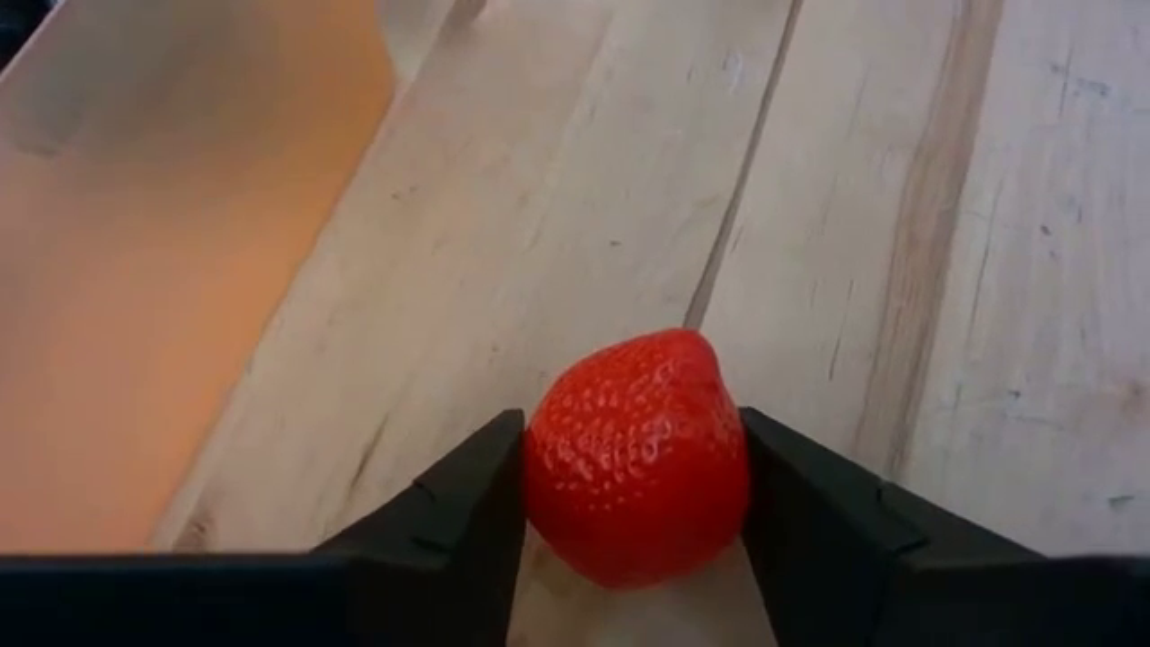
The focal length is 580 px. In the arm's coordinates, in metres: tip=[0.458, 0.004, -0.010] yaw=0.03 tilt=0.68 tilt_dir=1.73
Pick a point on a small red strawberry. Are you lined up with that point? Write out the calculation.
Small red strawberry: pixel (636, 477)
Where the gripper would land if lowered straight down: (633, 430)
Offset right in the picture ≈ 0.001 m
Offset up in the picture ≈ -0.010 m
Picture right, in the arm's axes = (cos(yaw), sin(yaw)) = (cos(0.03), sin(0.03)) = (1.000, 0.030)
Picture up, in the arm's axes = (-sin(yaw), cos(yaw)) = (-0.030, 1.000)
Move = offset right · picture right + offset up · picture up = 0.001 · (1.000, 0.030) + (-0.010) · (-0.030, 1.000) = (0.001, -0.010) m
New position = tip + move = (0.458, 0.004) + (0.001, -0.010) = (0.459, -0.006) m
Length of the move = √(0.001² + (-0.010)²) = 0.010 m
Lined up (within 0.02 m)? 0.010 < 0.02, so yes
